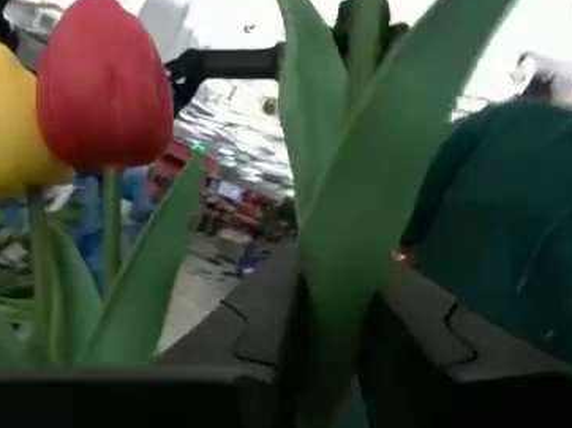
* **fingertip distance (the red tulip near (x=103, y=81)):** 7 centimeters
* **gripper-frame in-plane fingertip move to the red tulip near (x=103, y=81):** left: 5 centimeters and up: 3 centimeters
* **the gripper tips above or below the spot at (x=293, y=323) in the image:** above
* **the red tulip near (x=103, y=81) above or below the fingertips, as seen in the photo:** above
